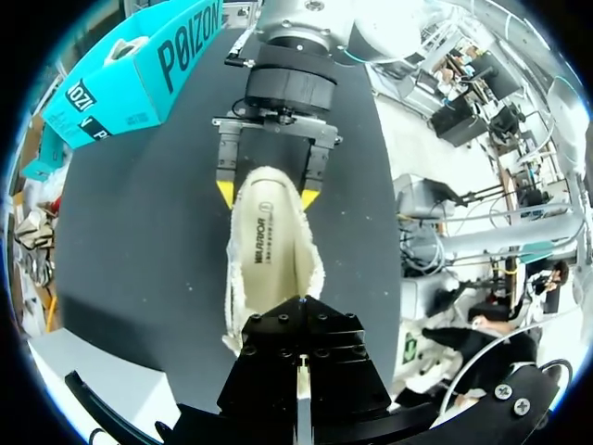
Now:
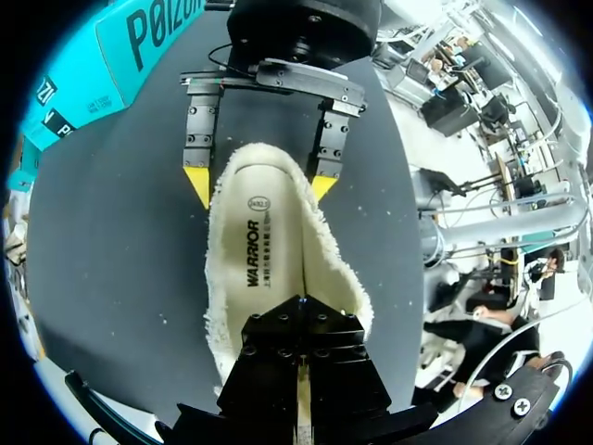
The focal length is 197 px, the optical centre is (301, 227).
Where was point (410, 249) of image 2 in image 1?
[387, 250]
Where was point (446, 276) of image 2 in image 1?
[445, 283]
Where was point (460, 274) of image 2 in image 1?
[460, 282]
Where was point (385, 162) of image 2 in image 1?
[370, 176]
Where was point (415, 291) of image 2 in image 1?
[392, 285]
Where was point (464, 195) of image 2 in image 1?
[466, 205]
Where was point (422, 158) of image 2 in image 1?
[430, 168]
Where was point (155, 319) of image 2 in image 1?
[179, 289]
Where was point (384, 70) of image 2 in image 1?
[394, 81]
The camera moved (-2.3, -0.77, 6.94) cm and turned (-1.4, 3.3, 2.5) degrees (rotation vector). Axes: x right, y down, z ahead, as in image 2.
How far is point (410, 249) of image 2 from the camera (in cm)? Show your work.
Same point in image 1: (387, 250)
Lens distortion: too large to triangulate
Estimated depth ≈ 24.0 cm
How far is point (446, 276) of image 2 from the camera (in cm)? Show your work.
Same point in image 1: (445, 283)
Lens distortion: too large to triangulate
Estimated depth ≈ 84.5 cm
